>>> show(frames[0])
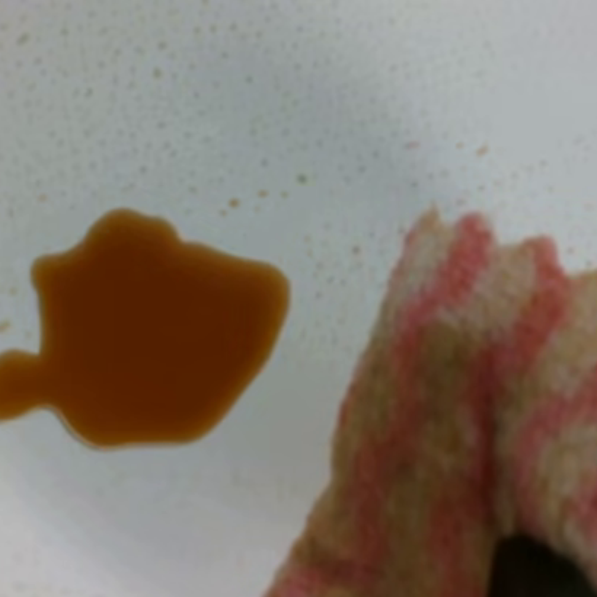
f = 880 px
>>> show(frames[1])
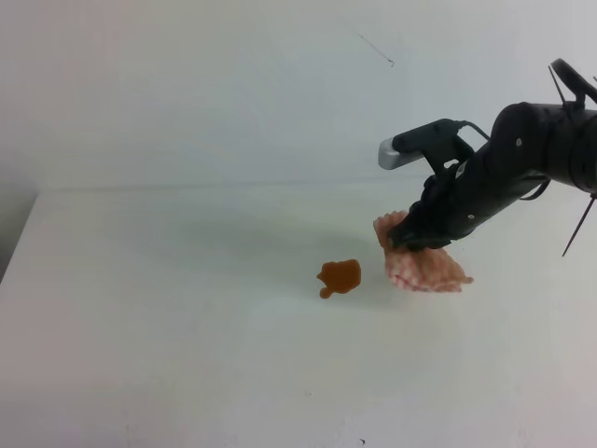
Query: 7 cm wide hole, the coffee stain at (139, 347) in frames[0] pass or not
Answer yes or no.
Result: yes
